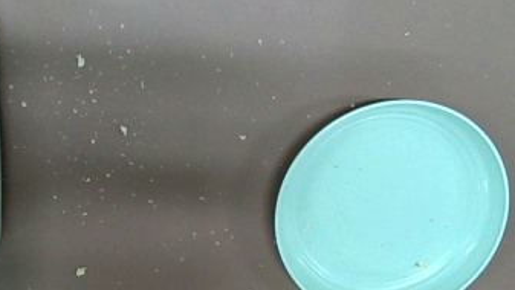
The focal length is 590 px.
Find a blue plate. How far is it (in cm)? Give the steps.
Position in the image: (393, 199)
Edge pixels: (275, 210), (508, 210)
Apparent size = 508 − 275 = 233 px
Physical size ≈ 20.1 cm
Depth = focal length × physical size ÷ apparent size = 590 × 20.1 ÷ 233 = 50.9 cm
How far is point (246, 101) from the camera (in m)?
0.49
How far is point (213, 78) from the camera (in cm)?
48.1
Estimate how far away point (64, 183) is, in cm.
49.7
